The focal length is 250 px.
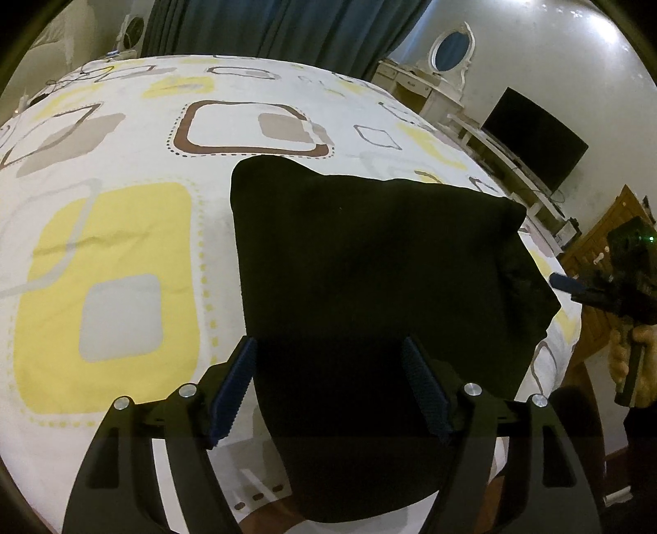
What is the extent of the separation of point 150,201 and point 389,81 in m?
2.968

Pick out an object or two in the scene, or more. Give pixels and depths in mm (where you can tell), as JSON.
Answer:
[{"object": "dark TV", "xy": [534, 143]}, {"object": "black pants", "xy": [369, 255], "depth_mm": 153}, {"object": "oval mirror", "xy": [451, 51]}, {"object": "patterned bed cover", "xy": [122, 246], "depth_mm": 151}]

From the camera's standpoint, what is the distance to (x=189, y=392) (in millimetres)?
66

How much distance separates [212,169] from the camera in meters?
0.245

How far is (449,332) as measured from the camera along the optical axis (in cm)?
14.5

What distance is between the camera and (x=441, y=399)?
70 mm

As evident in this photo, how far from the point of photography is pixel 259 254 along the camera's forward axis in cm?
14.7

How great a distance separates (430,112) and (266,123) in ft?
7.222

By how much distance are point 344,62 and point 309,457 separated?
3.296 meters

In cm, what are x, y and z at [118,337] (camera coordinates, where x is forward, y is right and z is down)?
(11.4, -13.6, 4.0)

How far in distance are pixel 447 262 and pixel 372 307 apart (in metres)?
0.071

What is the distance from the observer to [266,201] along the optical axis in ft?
0.530

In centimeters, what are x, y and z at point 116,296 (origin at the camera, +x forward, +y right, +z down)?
(12.8, -14.9, 1.5)

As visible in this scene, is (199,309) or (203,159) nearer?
(199,309)

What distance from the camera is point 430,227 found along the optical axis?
0.558ft

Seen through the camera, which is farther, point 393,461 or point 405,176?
point 405,176

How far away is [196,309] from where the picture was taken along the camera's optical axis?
0.491ft

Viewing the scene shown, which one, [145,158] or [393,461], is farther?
[145,158]
